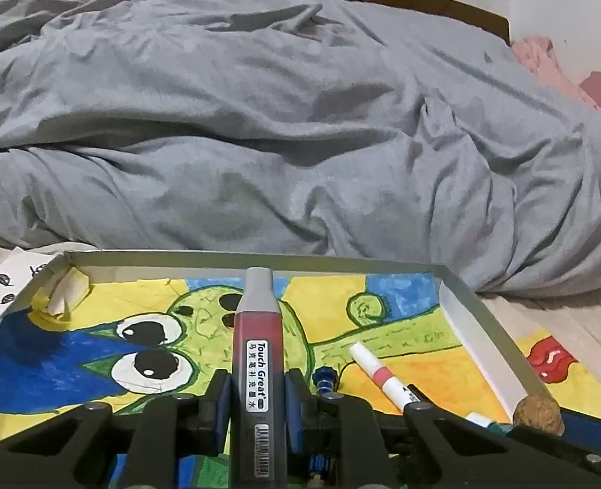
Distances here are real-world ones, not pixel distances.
The distance from the point at (556, 183) to the point at (318, 203) is 26.3 cm.
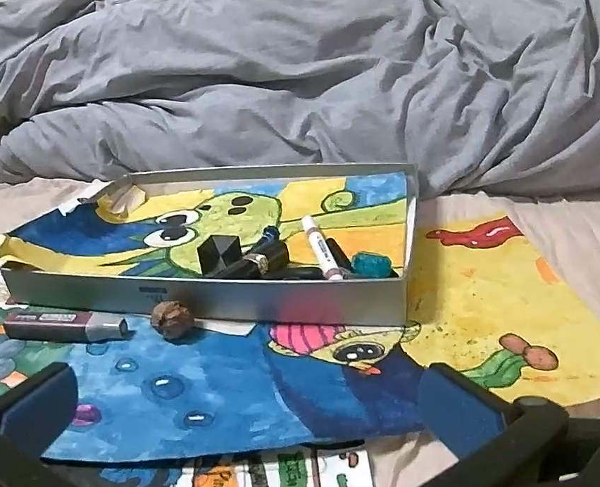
The distance from the point at (263, 195) to the point at (115, 55) is 34.6 cm.
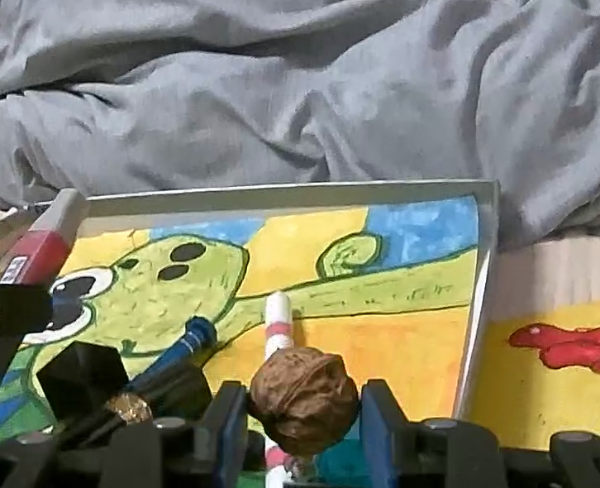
The distance from the point at (83, 9) to the point at (50, 87) is 9.1 cm.
